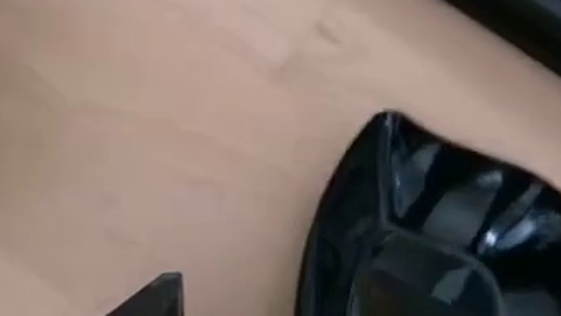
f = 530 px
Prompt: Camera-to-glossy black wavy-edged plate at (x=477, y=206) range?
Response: 14.9 centimetres

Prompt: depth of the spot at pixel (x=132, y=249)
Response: 15.1 centimetres

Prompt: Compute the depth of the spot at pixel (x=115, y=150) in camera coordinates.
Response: 16.1 centimetres

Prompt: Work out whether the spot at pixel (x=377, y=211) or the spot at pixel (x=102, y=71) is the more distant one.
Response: The spot at pixel (x=102, y=71)

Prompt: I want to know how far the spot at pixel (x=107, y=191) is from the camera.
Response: 15.6 centimetres

